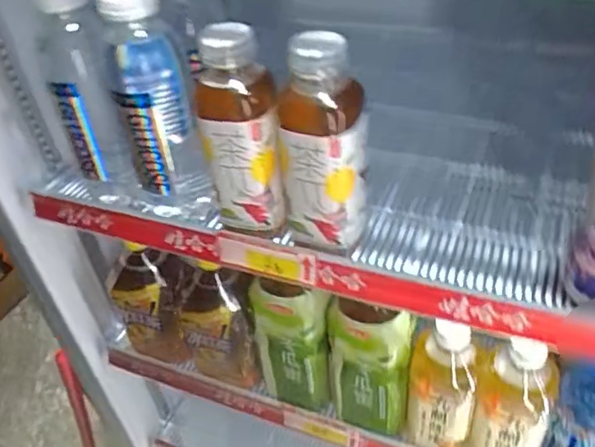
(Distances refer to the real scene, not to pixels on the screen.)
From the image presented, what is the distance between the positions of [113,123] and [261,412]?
0.371 m

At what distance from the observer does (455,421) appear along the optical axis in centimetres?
55.2

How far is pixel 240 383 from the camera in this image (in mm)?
689

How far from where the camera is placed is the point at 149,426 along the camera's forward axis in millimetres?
923

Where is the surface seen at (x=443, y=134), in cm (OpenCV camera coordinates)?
(16.1, -9.8, 62.8)

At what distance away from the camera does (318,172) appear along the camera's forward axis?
0.437 metres

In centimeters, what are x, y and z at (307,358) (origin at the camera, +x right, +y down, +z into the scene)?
(1.0, 14.2, 60.0)

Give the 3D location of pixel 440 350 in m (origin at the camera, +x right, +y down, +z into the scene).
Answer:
(0.133, 0.118, 0.532)

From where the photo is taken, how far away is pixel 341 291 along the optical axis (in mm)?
480

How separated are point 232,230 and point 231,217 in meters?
0.016

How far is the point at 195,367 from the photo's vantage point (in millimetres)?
714

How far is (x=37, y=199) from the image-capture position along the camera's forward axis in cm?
58.4

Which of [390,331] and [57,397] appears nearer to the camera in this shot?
[390,331]

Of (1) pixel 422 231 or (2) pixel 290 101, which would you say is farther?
(1) pixel 422 231

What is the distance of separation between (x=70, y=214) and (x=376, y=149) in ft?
1.044

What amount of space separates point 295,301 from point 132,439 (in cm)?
51.4

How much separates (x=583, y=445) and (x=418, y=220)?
0.246 meters

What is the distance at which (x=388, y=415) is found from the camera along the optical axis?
60.6 centimetres

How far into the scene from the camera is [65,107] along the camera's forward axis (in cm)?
49.9

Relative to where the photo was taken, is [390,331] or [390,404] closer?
[390,331]

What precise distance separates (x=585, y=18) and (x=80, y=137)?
612 mm

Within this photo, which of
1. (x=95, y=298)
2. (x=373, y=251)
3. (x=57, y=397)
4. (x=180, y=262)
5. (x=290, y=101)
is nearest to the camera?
(x=290, y=101)

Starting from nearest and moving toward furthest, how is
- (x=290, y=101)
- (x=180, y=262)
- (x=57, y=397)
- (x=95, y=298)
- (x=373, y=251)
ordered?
(x=290, y=101) < (x=373, y=251) < (x=180, y=262) < (x=95, y=298) < (x=57, y=397)
